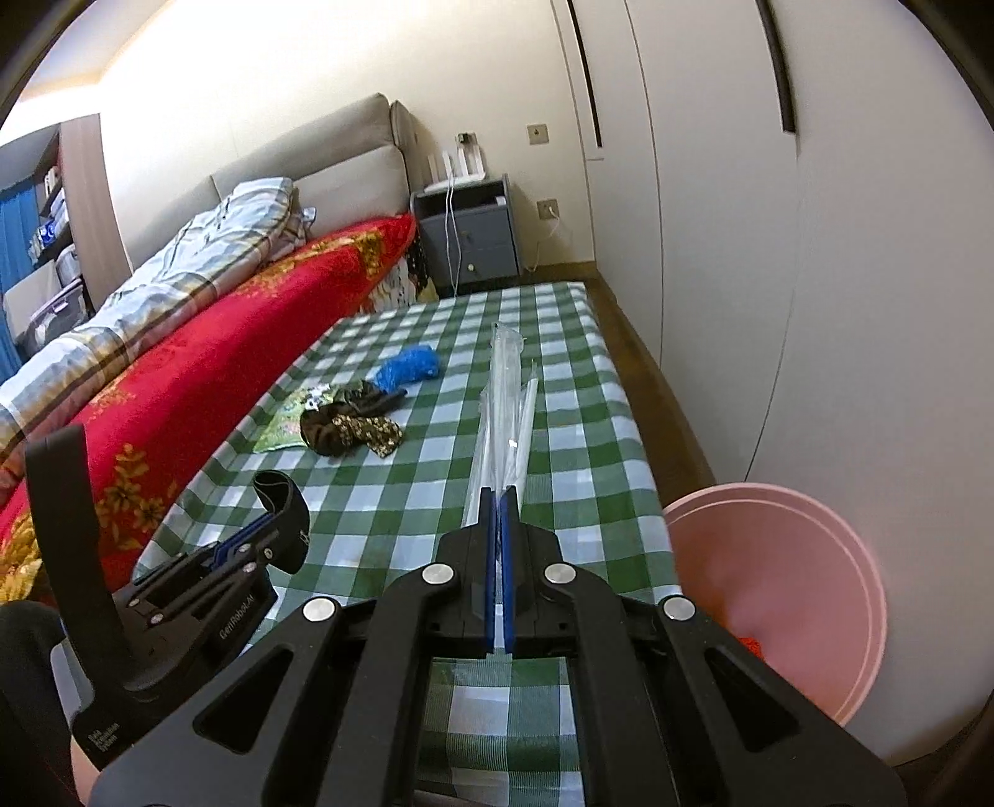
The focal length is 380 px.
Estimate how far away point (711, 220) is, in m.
0.44
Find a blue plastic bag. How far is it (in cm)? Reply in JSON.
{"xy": [412, 365], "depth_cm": 46.2}
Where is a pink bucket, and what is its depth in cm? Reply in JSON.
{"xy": [764, 556], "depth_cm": 29.1}
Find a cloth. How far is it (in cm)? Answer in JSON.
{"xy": [606, 525], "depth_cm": 25.6}
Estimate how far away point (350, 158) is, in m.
1.14
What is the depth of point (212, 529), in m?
0.31
